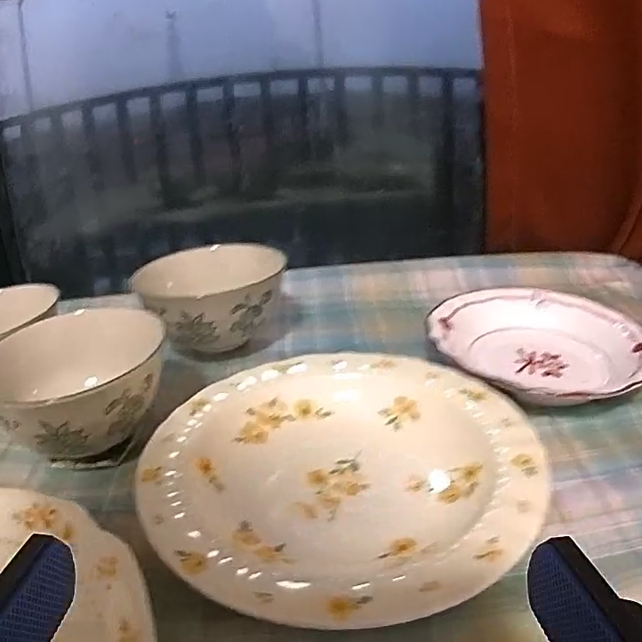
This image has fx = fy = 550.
> Is the white plate at (341, 491) down or up from the pale cream bowl at (39, 374), going by the image?
down
> In this photo, which way must the white plate at (341, 491) travel vertically to reach the small floral bowl at (217, 307): up or down?
up
> In the picture, is the small floral bowl at (217, 307) further left or further right than the pale cream bowl at (39, 374)?
right
> Would a 6 cm gap between the fingers be too small for the small floral bowl at (217, 307)?
yes
> With respect to the small floral bowl at (217, 307), is the white plate at (341, 491) on the right or the left as seen in the photo?
right
